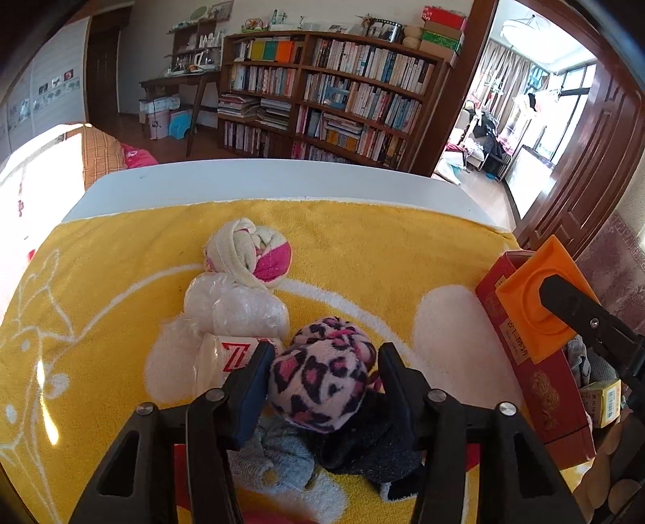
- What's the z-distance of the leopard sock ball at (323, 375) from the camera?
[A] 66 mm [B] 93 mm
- B
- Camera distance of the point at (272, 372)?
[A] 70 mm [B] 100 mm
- B
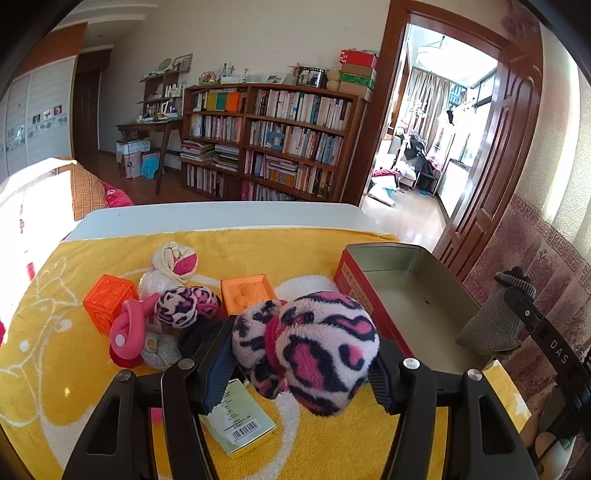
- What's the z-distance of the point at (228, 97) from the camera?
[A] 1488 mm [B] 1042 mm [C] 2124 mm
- A
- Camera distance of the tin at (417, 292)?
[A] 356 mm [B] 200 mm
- A
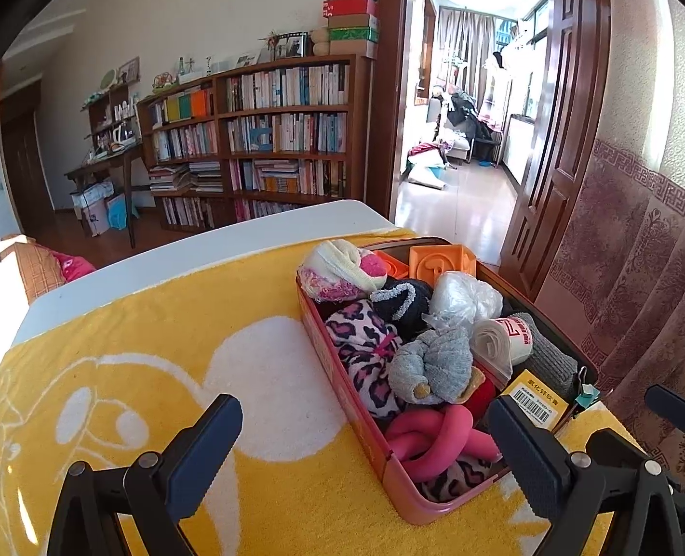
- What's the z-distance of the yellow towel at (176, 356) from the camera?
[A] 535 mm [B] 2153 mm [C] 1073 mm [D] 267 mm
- D
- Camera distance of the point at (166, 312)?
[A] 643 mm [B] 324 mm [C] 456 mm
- B
